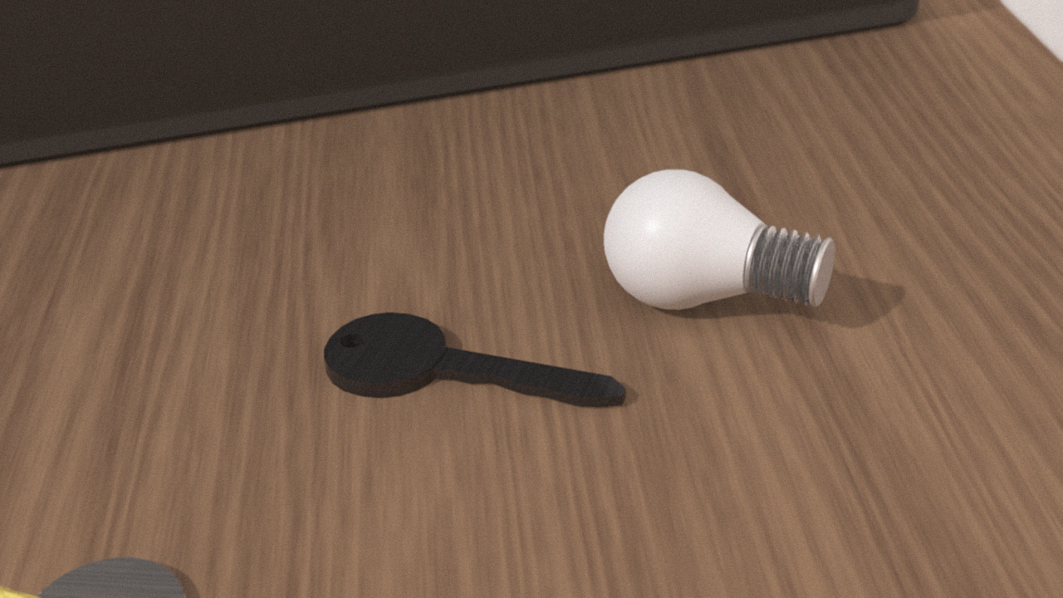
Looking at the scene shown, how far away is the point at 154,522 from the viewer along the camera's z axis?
0.643 ft

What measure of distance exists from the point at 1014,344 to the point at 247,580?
128mm

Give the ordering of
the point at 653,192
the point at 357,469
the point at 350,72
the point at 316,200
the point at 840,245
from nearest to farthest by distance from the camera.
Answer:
the point at 357,469 → the point at 653,192 → the point at 840,245 → the point at 316,200 → the point at 350,72

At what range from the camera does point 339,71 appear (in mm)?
295

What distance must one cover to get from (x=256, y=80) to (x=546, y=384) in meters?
0.114

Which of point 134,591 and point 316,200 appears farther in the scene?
point 316,200

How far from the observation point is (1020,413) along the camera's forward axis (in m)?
0.209

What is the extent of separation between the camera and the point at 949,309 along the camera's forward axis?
0.233m

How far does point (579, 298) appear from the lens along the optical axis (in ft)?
0.788

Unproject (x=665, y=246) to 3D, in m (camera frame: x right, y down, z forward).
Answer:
(0.022, -0.009, 0.221)

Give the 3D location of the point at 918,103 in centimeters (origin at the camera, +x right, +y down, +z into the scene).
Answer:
(8.5, -4.3, 30.0)

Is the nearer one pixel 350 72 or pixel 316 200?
pixel 316 200

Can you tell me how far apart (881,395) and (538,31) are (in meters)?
0.128

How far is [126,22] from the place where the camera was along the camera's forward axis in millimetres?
270

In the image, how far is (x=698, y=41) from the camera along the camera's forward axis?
319mm

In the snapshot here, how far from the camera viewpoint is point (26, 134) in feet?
0.933

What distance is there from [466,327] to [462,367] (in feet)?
0.050

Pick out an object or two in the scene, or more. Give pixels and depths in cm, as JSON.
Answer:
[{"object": "key", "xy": [424, 358], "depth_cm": 22.2}]
